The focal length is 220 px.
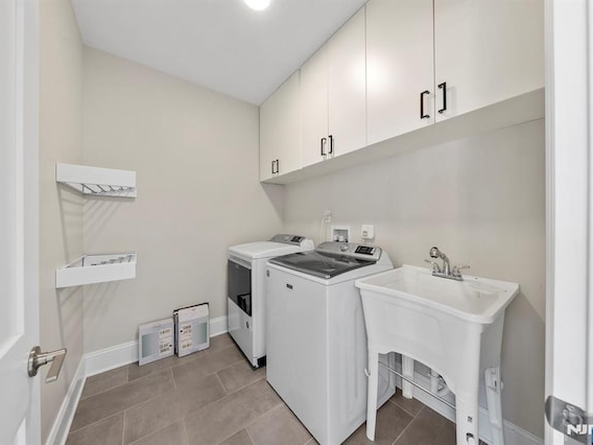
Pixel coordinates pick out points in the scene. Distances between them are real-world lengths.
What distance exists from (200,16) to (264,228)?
1877mm

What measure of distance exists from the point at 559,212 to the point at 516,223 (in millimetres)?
1025

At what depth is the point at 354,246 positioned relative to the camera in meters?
1.72

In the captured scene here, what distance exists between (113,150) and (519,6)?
8.44 ft

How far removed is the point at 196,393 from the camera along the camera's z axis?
1.55m

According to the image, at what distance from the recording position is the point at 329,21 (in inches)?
58.6

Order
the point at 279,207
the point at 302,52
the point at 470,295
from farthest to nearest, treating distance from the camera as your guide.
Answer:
the point at 279,207 > the point at 302,52 > the point at 470,295

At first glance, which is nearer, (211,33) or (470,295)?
(470,295)

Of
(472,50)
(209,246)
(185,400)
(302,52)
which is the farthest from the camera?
(209,246)

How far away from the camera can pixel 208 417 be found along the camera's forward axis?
137 centimetres

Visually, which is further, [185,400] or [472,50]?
[185,400]

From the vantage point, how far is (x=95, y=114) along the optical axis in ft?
5.76

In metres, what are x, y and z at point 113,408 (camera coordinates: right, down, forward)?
(-1.18, 1.20, 1.43)

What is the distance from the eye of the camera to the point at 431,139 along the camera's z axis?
132 centimetres

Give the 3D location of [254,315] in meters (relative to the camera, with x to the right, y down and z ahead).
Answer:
(-0.34, 0.77, 1.81)

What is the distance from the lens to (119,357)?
184 cm

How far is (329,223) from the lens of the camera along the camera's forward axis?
84.1 inches

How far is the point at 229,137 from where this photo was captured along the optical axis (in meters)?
2.39

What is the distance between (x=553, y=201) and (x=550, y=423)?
1.31 feet

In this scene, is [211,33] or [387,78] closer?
[387,78]

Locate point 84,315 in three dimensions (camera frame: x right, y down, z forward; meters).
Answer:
(-1.65, 0.73, 1.72)

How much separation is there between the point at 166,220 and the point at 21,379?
68.0 inches

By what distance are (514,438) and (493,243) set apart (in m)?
1.01
